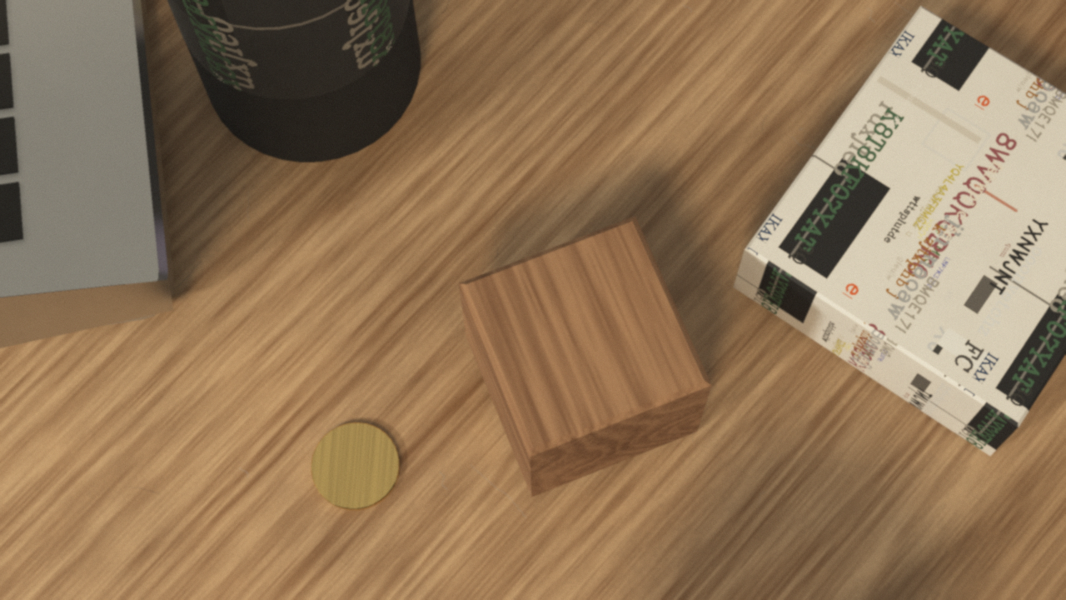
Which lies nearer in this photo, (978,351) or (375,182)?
(978,351)

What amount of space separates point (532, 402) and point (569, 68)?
0.386 feet

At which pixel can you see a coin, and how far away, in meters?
(355, 466), 0.450 meters

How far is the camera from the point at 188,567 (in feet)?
1.457

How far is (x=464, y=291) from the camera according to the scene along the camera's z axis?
1.377ft

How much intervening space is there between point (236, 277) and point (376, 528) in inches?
3.06

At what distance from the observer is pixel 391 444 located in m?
0.452

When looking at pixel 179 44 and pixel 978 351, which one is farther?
pixel 179 44

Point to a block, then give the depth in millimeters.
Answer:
(584, 355), 413 millimeters

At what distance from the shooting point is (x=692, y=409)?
42.7 centimetres

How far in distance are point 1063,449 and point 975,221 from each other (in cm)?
6.4

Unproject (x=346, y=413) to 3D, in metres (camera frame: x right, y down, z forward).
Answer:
(-0.048, 0.029, 0.457)

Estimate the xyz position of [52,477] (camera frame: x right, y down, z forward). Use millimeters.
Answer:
(-123, 45, 452)

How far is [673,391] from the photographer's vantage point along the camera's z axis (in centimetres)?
41.0

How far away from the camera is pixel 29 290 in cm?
45.5

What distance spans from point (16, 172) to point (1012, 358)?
259mm

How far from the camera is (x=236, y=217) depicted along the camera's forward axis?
47.4cm

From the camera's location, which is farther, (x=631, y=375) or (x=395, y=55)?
(x=395, y=55)

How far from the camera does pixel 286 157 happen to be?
478mm
